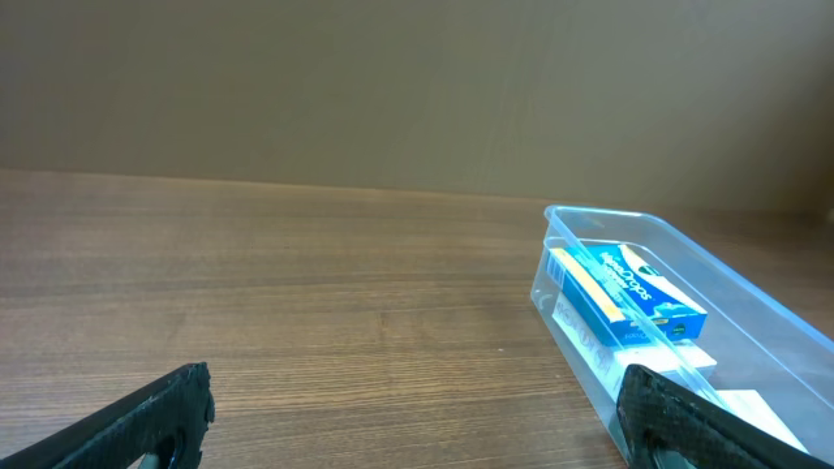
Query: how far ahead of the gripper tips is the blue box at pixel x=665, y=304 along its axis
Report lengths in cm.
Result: 20.1
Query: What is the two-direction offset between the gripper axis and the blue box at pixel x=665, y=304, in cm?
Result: 19.4 right, then 12.1 down
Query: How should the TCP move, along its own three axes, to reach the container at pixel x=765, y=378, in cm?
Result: 26.4 right, then 16.5 down, then 16.7 forward
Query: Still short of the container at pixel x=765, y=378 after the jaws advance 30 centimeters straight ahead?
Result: no
